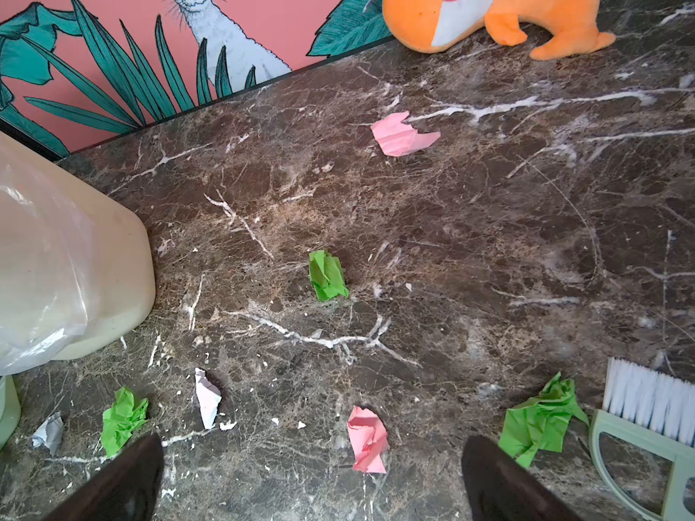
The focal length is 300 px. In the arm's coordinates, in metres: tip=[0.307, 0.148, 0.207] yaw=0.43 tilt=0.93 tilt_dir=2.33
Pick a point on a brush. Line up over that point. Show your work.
Brush: at (655, 421)
Where the gripper would land: (398, 428)
Offset right in the image: about 0.170 m
Offset up in the image: about 0.006 m
Image right, in the arm's axes = (cos(yaw), sin(yaw)) = (cos(0.43), sin(0.43)) = (0.909, 0.417)
Image up, in the arm's axes = (-sin(yaw), cos(yaw)) = (-0.417, 0.909)
Move = offset right * image right + offset up * image up = 0.170 * (0.909, 0.417) + 0.006 * (-0.417, 0.909) = (0.152, 0.076) m
New position = tip + move = (0.307, 0.148) + (0.152, 0.076) = (0.459, 0.224) m
Length of the move = sqrt(0.152^2 + 0.076^2) = 0.170 m
Already lined up (within 0.02 m)? 0.170 >= 0.02, so no
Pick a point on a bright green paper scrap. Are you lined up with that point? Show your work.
Bright green paper scrap: at (536, 421)
Where the gripper would land: (398, 428)
Offset right in the image: about 0.100 m
Offset up in the image: about 0.006 m
Image right, in the arm's axes = (cos(yaw), sin(yaw)) = (cos(0.43), sin(0.43)) = (0.909, 0.417)
Image up, in the arm's axes = (-sin(yaw), cos(yaw)) = (-0.417, 0.909)
Move = offset right * image right + offset up * image up = 0.100 * (0.909, 0.417) + 0.006 * (-0.417, 0.909) = (0.088, 0.047) m
New position = tip + move = (0.307, 0.148) + (0.088, 0.047) = (0.395, 0.195) m
Length of the move = sqrt(0.088^2 + 0.047^2) = 0.100 m
Lined up (within 0.02 m)? 0.100 >= 0.02, so no
